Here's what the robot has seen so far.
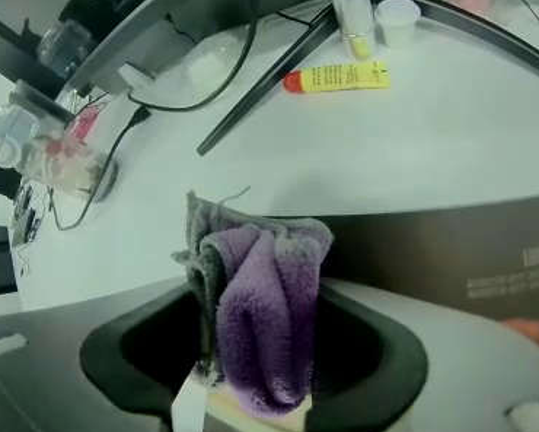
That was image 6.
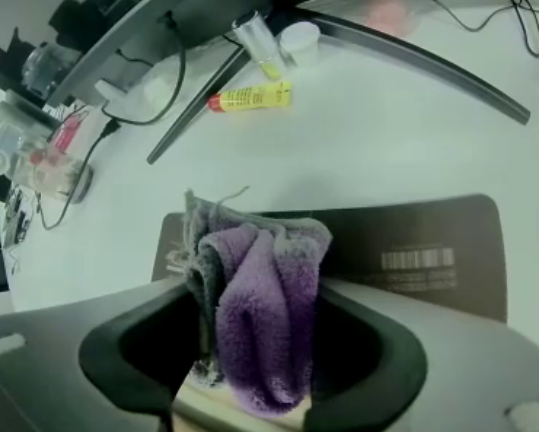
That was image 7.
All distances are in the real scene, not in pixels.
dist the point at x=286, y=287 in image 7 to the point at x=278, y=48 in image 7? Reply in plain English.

roughly 17.5 cm

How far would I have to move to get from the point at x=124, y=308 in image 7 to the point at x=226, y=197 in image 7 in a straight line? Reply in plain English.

I'd say 11.1 cm.

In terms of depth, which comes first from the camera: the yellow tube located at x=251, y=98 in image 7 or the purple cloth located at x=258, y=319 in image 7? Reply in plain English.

The purple cloth, I think.

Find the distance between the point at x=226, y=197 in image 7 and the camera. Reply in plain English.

About 16.6 cm from the camera.

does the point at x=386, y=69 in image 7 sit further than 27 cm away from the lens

No.

